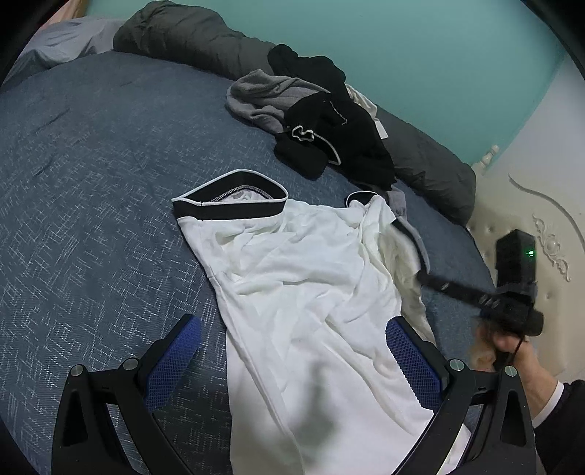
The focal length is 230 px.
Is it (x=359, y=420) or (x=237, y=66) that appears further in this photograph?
(x=237, y=66)

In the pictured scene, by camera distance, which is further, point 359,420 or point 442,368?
point 359,420

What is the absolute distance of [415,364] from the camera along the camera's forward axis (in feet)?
0.248

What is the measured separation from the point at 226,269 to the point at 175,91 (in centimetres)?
48.2

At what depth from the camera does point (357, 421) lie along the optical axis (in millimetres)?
156

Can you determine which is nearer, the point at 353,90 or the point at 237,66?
the point at 237,66

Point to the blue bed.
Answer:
(91,154)

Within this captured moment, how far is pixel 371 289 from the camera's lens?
25.2cm

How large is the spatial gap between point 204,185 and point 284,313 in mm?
152

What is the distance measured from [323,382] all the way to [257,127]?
471 millimetres

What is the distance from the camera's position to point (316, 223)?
280mm

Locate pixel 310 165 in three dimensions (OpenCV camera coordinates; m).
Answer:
(0.032, -0.158, 0.402)

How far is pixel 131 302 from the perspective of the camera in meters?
0.133

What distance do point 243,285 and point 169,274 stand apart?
0.063 m

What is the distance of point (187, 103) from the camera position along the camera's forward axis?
35.9cm

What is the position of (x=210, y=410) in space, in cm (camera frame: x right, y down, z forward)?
(-6.0, 11.6, 12.4)

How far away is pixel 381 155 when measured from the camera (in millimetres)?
540

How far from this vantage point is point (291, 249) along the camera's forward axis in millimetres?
230

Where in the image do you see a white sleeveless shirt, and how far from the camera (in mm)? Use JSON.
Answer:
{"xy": [304, 278], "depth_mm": 220}
